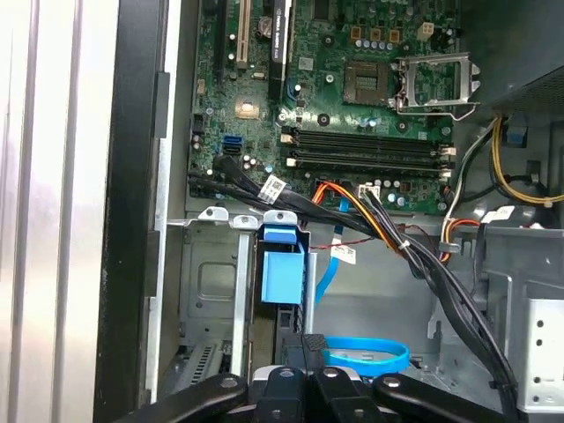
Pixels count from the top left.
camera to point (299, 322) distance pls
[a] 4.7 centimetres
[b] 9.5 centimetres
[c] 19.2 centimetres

c

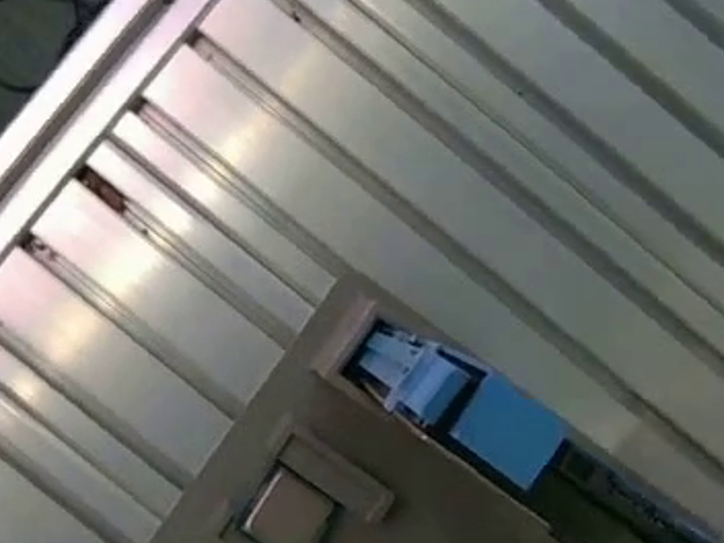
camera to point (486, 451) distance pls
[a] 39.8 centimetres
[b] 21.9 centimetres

b

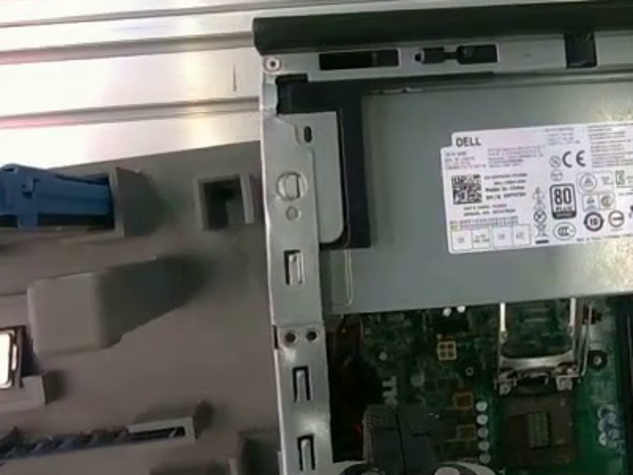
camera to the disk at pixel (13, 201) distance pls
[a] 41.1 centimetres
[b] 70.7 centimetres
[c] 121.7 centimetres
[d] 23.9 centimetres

d

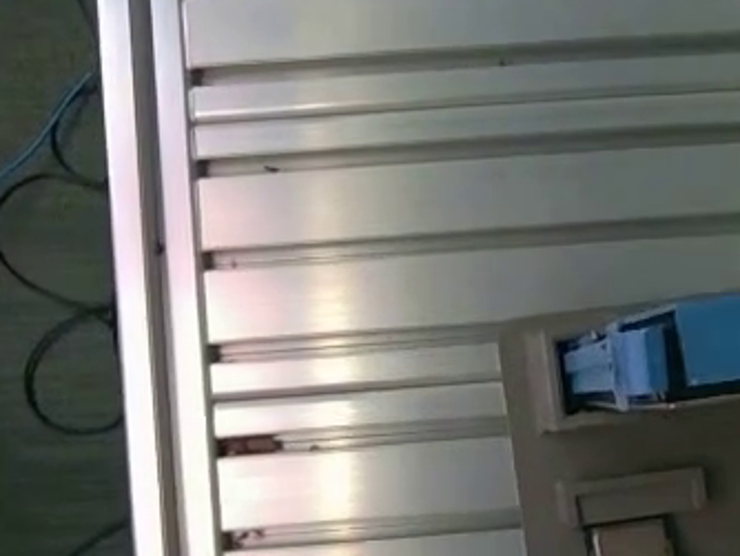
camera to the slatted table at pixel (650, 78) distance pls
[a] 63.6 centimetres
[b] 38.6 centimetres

b

